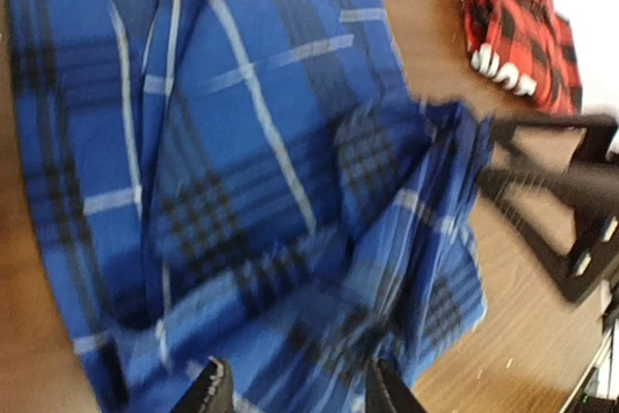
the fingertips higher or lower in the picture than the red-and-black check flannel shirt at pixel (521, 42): lower
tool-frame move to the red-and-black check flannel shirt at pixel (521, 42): 24.2 centimetres right, 7.0 centimetres up, 32.8 centimetres forward
